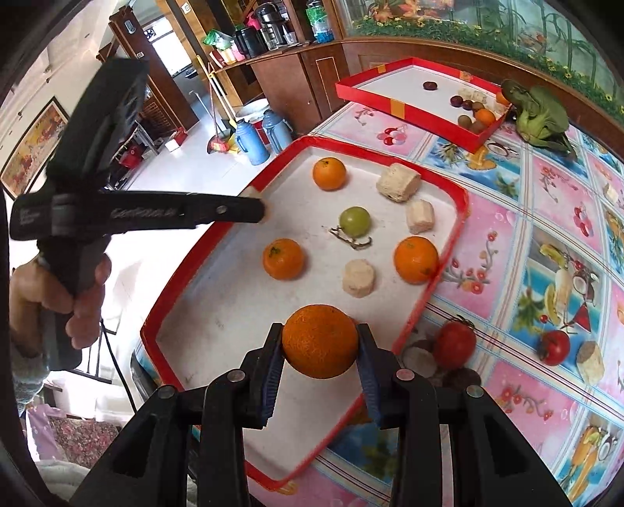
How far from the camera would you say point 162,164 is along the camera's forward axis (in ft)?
7.660

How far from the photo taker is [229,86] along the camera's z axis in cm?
142.9

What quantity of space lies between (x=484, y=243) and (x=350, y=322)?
6.67 inches

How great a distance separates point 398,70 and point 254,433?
653 mm

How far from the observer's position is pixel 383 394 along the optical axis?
0.235 feet

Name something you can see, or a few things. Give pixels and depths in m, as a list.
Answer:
- counter (507, 234): 0.182 m
- big orange (320, 341): 0.099 m
- green fruit (354, 221): 0.200 m

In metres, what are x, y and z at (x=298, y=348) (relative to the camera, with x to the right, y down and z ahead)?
(-0.009, 0.035, 0.100)

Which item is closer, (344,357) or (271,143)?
(344,357)

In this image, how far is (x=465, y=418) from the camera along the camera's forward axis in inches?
2.15

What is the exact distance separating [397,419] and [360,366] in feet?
0.116

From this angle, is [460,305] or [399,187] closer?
[460,305]

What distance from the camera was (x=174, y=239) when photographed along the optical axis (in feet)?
5.071

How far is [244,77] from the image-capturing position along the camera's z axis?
1443 mm

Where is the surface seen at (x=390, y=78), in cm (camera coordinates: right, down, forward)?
(14.6, -38.5, 35.9)

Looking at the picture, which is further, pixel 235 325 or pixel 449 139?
pixel 449 139

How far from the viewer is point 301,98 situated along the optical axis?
4.020ft

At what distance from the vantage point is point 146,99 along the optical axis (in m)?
2.133

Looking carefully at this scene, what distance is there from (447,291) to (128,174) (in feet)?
14.434
